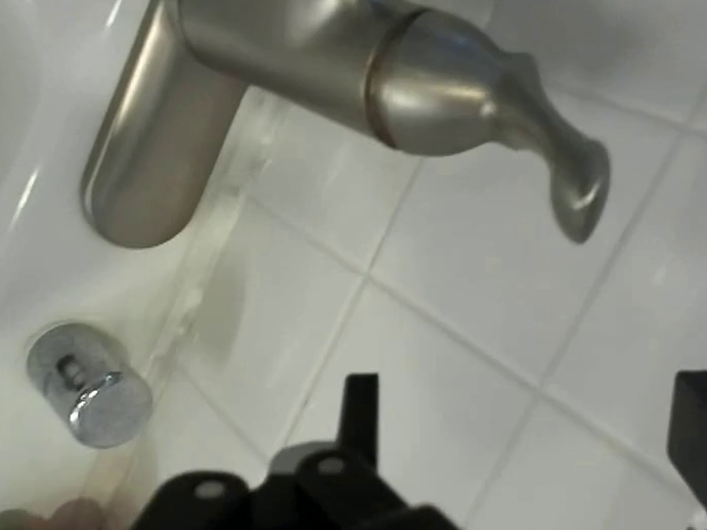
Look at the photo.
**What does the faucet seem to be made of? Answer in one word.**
Metal

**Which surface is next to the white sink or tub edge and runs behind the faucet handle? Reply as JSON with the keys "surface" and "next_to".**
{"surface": "white tiles", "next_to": "white sink or tub edge"}

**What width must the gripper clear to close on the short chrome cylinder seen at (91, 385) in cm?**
4.2

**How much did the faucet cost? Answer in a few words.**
Can't tell from the photo.

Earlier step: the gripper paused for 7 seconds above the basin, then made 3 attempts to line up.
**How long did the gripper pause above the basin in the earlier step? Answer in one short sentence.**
It paused for 7 seconds.

